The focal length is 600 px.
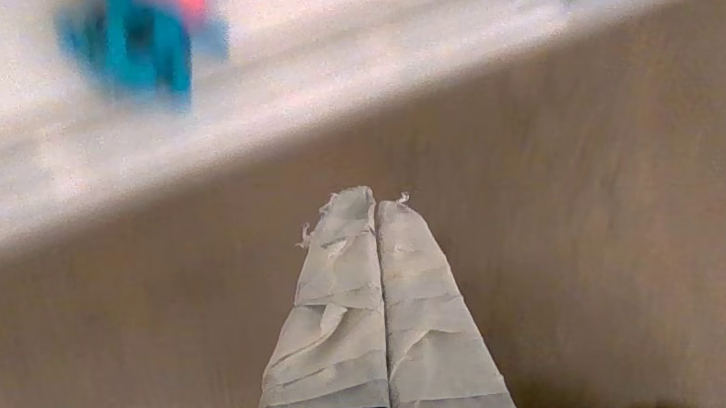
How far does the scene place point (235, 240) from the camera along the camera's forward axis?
0.710 m

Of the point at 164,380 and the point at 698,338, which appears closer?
the point at 164,380

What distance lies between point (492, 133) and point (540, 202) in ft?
0.382

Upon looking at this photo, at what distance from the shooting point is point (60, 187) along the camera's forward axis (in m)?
0.599

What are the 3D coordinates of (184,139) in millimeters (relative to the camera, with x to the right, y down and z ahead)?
(-196, -70, 649)

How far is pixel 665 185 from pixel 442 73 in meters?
0.402

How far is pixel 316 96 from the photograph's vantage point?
707 mm

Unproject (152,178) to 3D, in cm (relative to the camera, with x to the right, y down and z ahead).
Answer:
(-22.7, -2.8, 63.1)

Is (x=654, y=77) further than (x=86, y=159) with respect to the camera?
Yes

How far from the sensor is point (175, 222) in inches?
27.21

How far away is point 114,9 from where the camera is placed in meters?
0.580

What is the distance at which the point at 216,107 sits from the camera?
0.665m

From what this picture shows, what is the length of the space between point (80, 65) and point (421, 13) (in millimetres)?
406

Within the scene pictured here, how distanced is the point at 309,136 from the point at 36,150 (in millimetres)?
294

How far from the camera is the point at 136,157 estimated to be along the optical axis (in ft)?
2.063

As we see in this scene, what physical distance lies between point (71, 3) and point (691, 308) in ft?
2.966

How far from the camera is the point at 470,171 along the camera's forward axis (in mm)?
829

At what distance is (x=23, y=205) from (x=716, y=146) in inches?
37.90

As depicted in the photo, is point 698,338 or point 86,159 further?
point 698,338

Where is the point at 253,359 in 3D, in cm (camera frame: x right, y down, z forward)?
(-12.9, 18.2, 68.9)

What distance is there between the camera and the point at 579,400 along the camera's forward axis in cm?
81.8
